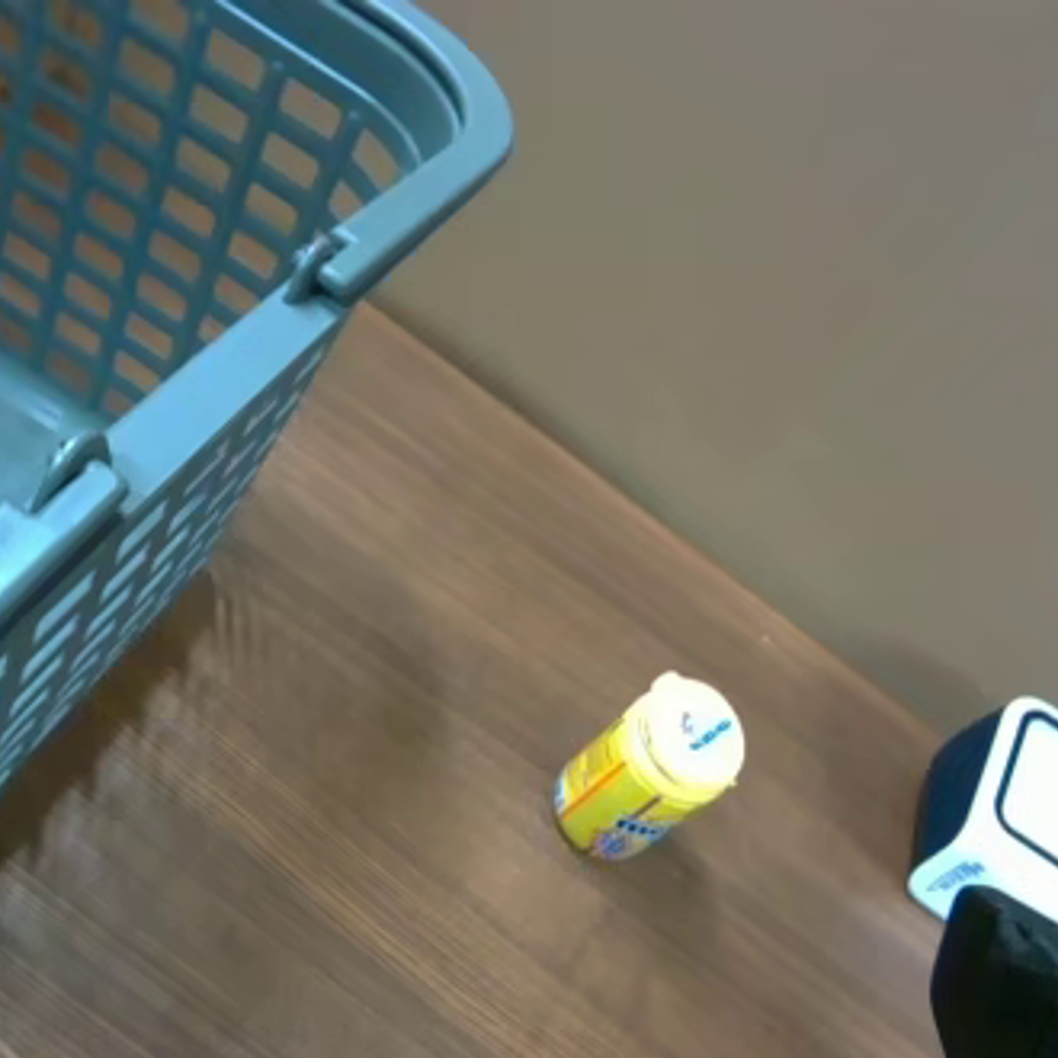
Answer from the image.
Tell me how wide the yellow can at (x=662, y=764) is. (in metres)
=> 0.050 m
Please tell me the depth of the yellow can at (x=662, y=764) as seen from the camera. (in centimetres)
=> 46.6 cm
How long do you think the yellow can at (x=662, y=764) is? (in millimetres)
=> 108 mm
